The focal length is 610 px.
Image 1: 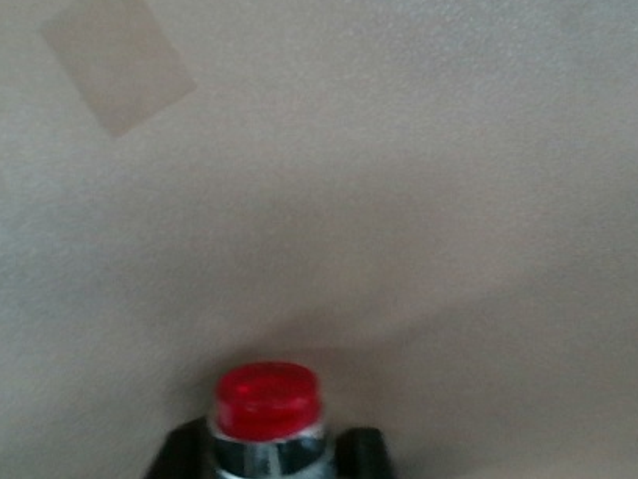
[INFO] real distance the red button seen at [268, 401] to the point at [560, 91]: 9cm.
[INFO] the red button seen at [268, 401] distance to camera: 13cm.
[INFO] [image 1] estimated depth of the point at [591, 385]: 15cm.
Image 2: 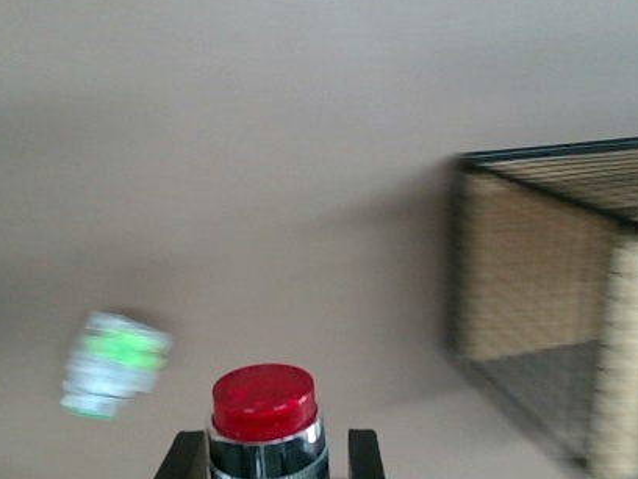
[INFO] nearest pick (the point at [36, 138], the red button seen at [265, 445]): The red button seen at [265, 445].
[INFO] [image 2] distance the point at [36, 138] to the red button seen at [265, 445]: 28cm.
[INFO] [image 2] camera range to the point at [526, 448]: 53cm.
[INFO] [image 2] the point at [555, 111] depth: 44cm.
